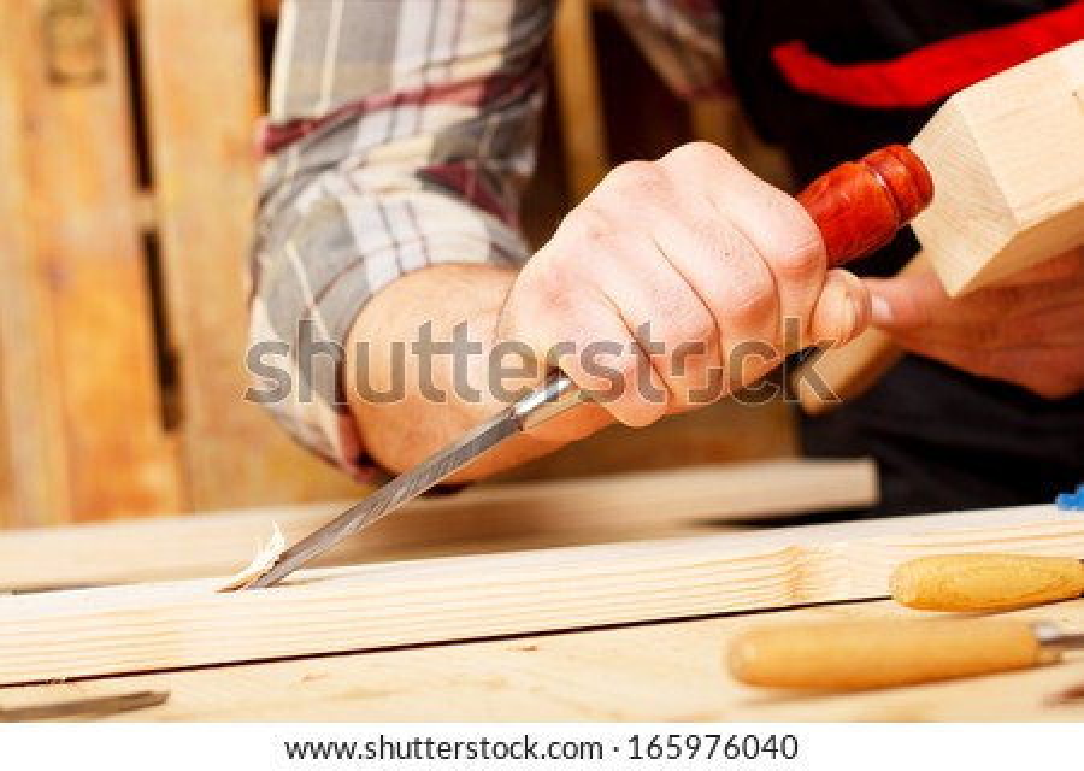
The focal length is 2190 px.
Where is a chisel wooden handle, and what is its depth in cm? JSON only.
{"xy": [885, 654], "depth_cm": 59.3}
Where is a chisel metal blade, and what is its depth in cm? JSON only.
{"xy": [429, 473], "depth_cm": 74.3}
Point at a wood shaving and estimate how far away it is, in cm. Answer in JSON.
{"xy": [258, 562], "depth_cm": 72.4}
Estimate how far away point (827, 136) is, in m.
1.087
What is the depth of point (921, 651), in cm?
59.6
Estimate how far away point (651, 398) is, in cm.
73.3
